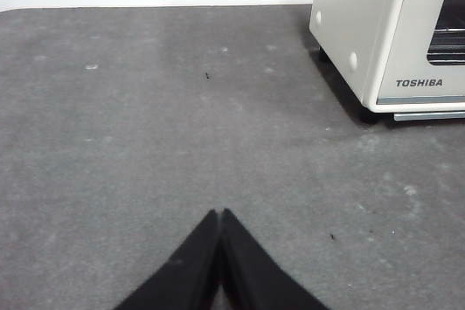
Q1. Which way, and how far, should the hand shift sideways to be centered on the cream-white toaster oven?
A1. 5.5 inches to the right

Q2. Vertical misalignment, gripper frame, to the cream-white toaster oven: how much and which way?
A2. 1.9 inches up

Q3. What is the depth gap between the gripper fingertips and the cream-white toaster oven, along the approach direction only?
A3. 8.5 inches

